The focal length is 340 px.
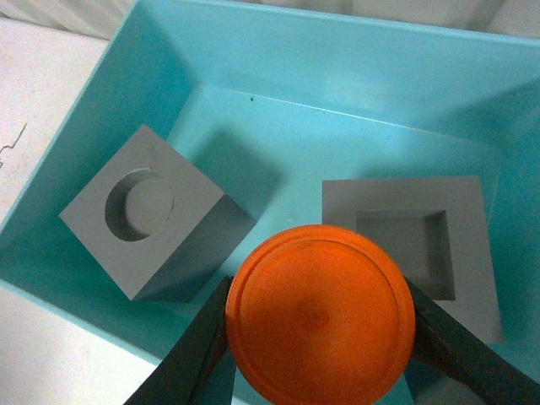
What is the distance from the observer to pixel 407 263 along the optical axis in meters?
0.19

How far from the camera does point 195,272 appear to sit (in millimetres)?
253

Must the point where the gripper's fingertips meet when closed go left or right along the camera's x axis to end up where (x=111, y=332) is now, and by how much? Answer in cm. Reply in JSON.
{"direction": "left", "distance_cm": 9.6}

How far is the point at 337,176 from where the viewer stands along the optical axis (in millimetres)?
292

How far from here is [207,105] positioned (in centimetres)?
34.4

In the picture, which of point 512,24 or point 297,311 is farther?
point 512,24

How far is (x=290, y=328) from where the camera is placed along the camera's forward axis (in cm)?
8.2

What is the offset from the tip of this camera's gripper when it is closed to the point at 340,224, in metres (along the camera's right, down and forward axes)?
(0.033, -0.012, 0.096)

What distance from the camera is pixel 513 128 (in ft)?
0.80

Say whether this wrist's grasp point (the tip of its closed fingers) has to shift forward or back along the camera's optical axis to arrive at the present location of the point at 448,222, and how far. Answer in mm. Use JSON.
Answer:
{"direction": "forward", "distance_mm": 86}

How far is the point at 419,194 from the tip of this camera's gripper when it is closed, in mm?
125

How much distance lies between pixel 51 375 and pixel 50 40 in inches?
15.87

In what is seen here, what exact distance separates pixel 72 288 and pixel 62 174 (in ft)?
0.28

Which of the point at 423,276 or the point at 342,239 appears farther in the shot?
the point at 423,276

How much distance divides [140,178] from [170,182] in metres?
0.03

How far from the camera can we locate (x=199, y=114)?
1.127 feet

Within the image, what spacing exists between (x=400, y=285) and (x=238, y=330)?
0.134ft

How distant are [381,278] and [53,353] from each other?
12.75 inches

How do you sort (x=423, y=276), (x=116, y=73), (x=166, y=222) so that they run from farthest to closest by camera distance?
1. (x=116, y=73)
2. (x=166, y=222)
3. (x=423, y=276)

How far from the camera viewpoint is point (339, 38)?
23.1 cm

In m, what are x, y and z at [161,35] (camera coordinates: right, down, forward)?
(-0.096, -0.150, 0.293)

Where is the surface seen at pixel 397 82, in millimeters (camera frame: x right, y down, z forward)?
(94, -93, 248)

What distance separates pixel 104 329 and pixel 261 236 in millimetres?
139

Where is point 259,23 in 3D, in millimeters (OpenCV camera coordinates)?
(-9, -135, 246)

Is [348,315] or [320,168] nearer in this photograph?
[348,315]

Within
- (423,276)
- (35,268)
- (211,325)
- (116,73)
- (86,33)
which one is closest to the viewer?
(211,325)

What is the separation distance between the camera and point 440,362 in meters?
0.07
